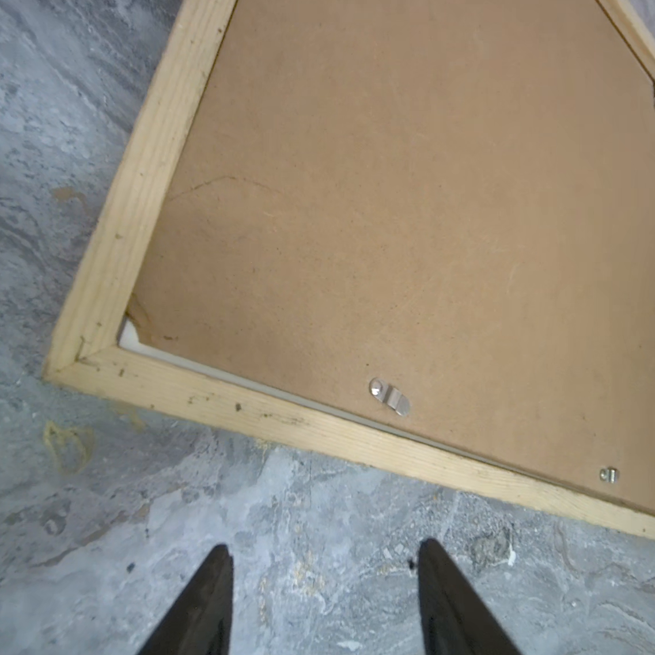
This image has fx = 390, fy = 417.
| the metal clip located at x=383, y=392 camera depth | 0.175 m |
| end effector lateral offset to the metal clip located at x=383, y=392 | right 0.029 m |
